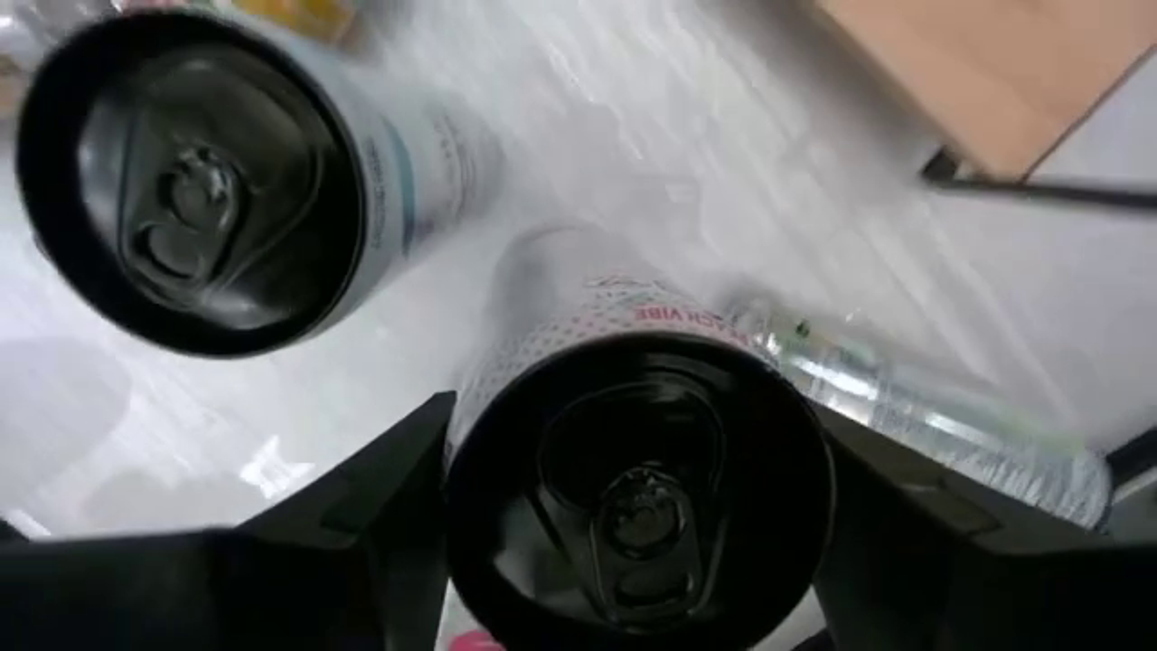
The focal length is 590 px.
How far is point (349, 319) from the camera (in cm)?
26.1
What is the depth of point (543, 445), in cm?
7.8
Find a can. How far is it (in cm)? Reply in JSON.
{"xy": [235, 188], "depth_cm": 9.0}
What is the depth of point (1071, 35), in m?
0.18
